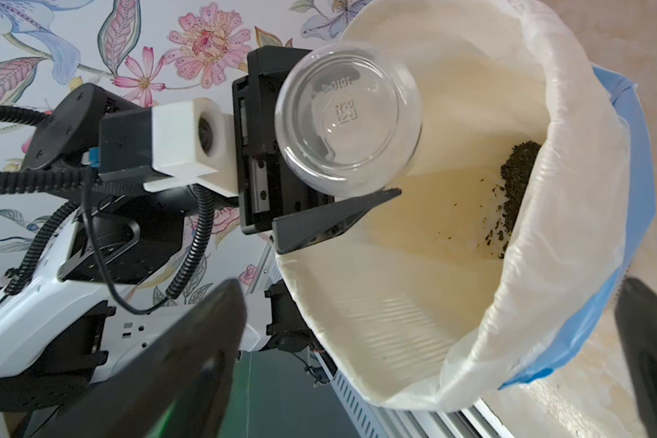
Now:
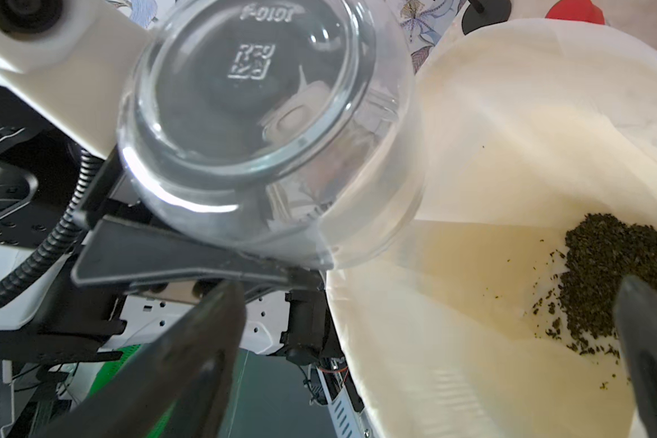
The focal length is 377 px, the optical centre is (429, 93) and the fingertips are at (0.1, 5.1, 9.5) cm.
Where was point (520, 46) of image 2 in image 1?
[401, 13]
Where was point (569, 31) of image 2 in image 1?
out of view
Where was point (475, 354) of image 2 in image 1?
[423, 282]
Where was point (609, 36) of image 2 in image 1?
out of view
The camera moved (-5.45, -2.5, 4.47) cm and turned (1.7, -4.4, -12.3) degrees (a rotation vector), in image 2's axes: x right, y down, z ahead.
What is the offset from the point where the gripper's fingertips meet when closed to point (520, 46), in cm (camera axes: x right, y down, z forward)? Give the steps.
In image 1: (401, 13)
Lens distortion: small
With the camera's turn undone = (401, 13) rotated by (-1.7, 4.4, 12.3) degrees = (446, 24)
Parallax in x = 446 − 520 = -74 px
Pixels from centre = 446 − 429 = 17 px
Depth = (focal length × move right − pixels from centre × move ahead) / parallax = (377 × (-5.45) − 17 × 4.47) / (-74) = (-2054.65 − 75.99) / (-74) = -2130.64 / (-74) = 28.8 cm
Right of the camera ≈ 7.0 cm
Down from the camera ≈ -3.3 cm
From the fingertips = (right, down, depth) − fingertips = (7.0, -3.3, 28.8) − (0.1, 5.1, 9.5) = (6.9, -8.4, 19.3) cm
Is that point where the fingertips would close? no
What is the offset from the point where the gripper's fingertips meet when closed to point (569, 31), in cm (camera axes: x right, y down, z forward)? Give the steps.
In image 1: out of view, so can't triangulate
Depth by eye ≈ 25.3 cm
Right of the camera ≈ 9.4 cm
Down from the camera ≈ -3.9 cm
From the fingertips = (right, down, depth) − fingertips = (9.4, -3.9, 25.3) − (0.1, 5.1, 9.5) = (9.3, -9.0, 15.8) cm
Is that point where the fingertips would close? no
